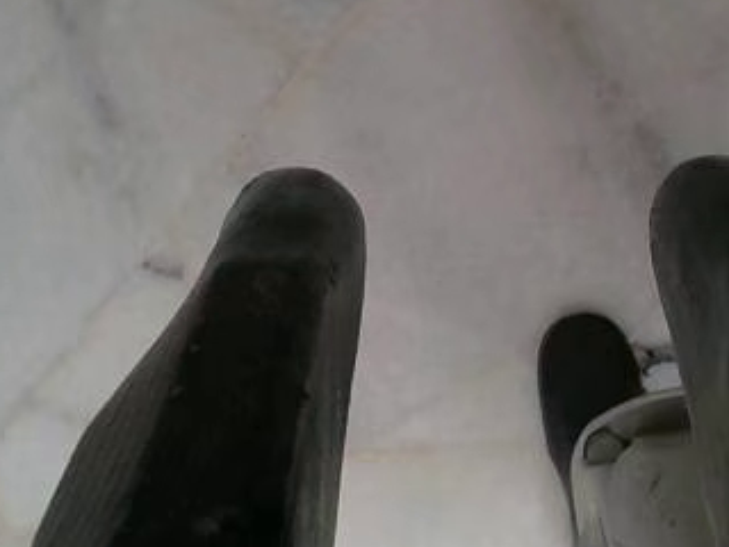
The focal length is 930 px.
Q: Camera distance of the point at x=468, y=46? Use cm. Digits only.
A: 66.0
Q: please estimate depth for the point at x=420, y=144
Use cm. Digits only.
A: 66.8
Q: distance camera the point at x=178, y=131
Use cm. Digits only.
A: 70.2
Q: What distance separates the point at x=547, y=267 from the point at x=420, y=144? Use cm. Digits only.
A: 12.8
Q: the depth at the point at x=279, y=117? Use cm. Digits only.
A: 68.7
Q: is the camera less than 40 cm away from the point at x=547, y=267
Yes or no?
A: no
